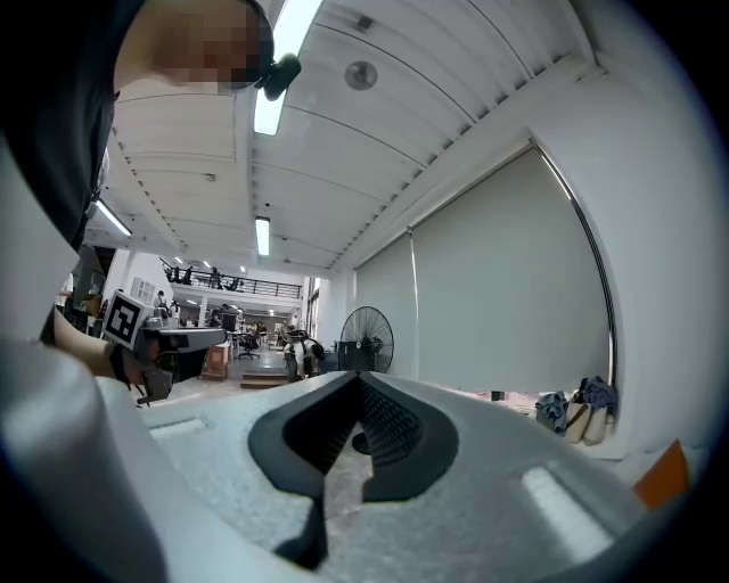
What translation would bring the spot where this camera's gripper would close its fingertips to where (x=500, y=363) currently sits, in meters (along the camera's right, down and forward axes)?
(1.090, 0.528, 0.979)

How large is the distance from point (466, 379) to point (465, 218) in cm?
153.9

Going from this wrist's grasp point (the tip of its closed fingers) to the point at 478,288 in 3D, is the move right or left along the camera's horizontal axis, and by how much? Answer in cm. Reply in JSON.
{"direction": "right", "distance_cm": 102.1}

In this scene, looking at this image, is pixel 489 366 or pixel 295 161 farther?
pixel 295 161

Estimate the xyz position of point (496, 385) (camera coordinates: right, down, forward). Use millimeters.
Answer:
(1067, 766, 1077)

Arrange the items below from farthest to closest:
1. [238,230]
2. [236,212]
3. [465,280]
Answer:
[238,230] → [236,212] → [465,280]

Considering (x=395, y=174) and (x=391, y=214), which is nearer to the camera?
(x=395, y=174)

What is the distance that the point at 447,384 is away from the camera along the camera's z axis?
4.841 ft

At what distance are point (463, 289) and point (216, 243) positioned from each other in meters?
4.16

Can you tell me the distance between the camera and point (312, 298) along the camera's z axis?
15.368ft

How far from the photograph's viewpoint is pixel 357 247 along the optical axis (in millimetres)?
3038

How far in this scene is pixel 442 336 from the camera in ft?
5.32

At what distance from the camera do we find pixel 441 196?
5.414ft

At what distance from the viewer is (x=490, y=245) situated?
50.05 inches

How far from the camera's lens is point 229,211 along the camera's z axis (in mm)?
2054

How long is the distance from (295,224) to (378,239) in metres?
1.36

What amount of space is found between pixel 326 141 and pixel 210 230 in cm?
263.1

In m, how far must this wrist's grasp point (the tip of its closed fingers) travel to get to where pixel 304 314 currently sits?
4.78

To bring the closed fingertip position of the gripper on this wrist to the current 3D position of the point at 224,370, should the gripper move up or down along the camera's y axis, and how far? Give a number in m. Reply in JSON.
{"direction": "down", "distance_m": 1.547}

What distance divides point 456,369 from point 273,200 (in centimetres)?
291.9

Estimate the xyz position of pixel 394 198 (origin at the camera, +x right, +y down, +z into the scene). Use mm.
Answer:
(416, -1207, 2096)

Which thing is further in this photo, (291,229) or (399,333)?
(291,229)

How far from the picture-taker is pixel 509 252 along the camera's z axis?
1.12 meters

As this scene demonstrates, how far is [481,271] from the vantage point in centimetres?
133.6

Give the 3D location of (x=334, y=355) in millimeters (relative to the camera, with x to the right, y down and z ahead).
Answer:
(-519, 1189, 2983)

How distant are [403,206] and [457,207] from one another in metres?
0.66

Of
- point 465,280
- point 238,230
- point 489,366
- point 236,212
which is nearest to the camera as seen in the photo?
point 489,366
